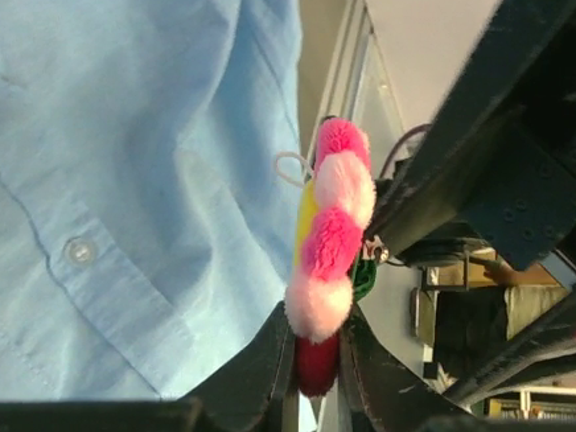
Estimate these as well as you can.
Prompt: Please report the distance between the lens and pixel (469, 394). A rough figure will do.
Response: That's 6 in.

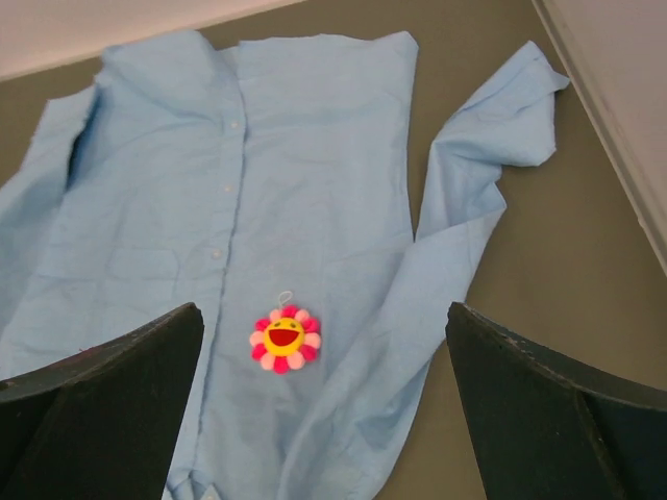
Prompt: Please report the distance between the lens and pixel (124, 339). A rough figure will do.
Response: That's 4 in.

